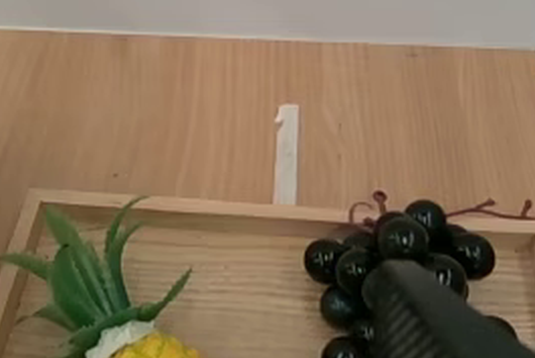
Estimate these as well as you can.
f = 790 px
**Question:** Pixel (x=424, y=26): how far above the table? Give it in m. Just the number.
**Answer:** 0.015

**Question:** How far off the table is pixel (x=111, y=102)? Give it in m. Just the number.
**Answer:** 0.000

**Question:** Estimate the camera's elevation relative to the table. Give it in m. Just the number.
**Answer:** 0.342

